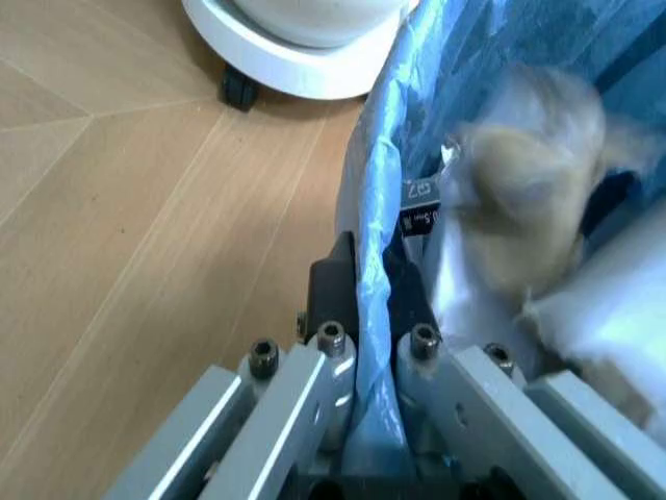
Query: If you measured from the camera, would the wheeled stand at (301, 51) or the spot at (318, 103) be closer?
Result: the wheeled stand at (301, 51)
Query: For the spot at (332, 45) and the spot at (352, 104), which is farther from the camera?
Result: the spot at (352, 104)
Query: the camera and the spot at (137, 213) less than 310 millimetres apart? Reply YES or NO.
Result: NO
